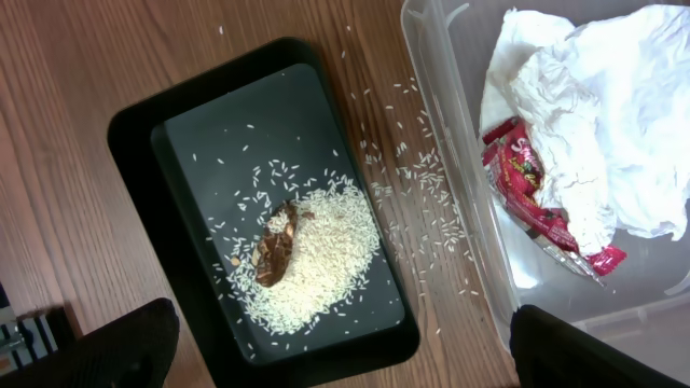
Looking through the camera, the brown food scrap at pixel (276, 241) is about 11.6 inches away.
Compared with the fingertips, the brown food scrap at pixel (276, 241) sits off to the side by 2.3 inches left.
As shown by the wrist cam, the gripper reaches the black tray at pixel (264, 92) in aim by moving up.
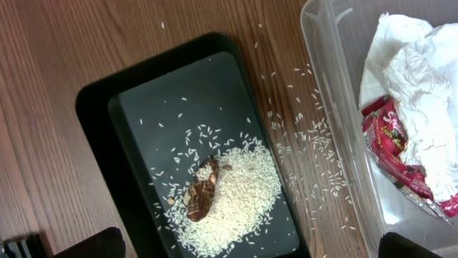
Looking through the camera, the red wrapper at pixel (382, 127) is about 10.5 inches away.
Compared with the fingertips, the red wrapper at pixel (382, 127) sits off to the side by 5.1 inches right.
